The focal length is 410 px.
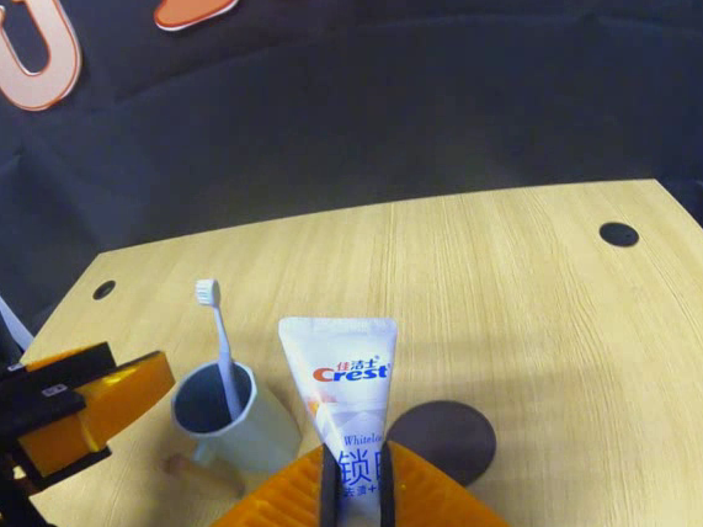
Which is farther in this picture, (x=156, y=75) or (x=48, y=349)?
(x=48, y=349)

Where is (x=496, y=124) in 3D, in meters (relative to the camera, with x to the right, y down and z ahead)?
(0.190, -0.209, 0.468)

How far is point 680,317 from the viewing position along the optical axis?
0.988 ft

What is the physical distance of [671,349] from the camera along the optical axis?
278mm

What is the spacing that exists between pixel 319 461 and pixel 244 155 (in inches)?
20.40

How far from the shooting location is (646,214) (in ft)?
1.43

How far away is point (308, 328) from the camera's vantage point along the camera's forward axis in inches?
6.00

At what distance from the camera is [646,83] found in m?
0.36

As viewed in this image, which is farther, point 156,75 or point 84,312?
point 84,312

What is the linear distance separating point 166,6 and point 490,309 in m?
0.57

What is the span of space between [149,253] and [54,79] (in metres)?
0.41

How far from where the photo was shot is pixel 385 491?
0.10 m

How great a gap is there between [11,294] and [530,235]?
3.668 ft

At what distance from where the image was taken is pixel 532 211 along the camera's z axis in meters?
0.50

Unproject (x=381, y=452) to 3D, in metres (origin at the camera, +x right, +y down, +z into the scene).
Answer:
(0.011, 0.078, 0.129)

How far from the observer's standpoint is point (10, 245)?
65.5cm

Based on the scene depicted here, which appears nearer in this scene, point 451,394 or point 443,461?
point 443,461

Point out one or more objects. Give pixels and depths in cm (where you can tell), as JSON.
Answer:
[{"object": "dark round coaster", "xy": [445, 438], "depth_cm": 28.4}, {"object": "toothbrush", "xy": [218, 341]}, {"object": "white toothpaste tube", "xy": [342, 398], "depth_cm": 13.6}, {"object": "wooden desktop", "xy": [569, 371], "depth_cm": 30.2}]
